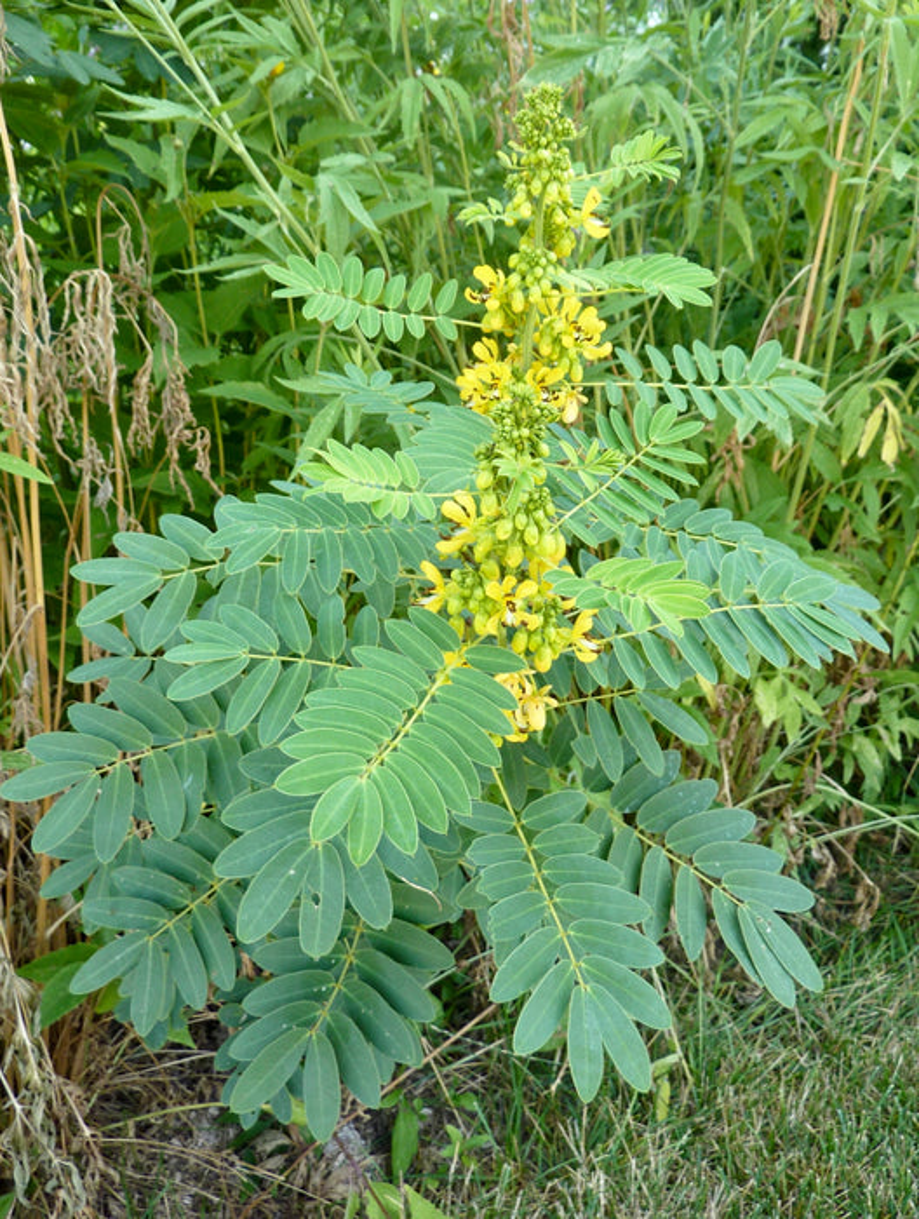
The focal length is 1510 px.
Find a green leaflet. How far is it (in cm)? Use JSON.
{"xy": [585, 1043], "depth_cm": 59.0}
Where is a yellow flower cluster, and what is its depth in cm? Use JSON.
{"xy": [521, 420], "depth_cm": 64.6}
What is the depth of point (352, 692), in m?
0.604
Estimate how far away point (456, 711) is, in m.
0.621
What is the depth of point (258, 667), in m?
0.678
